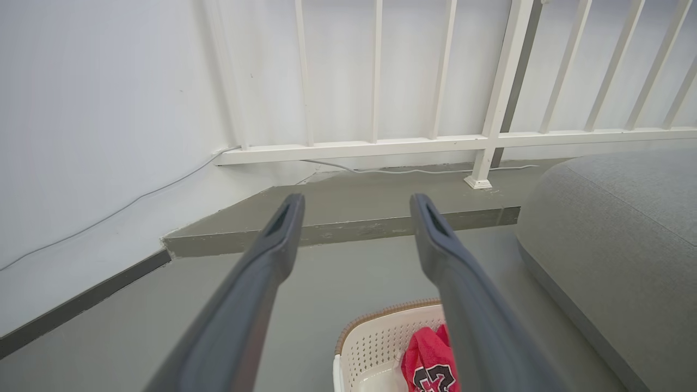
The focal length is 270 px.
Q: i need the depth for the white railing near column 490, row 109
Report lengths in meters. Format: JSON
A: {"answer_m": 0.833}
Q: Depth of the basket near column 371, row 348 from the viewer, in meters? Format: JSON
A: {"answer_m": 0.479}
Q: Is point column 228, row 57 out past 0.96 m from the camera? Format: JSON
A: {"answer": false}
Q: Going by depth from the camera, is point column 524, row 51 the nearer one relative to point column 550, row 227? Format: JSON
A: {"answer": false}
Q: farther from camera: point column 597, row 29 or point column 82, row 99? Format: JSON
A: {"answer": "point column 597, row 29"}
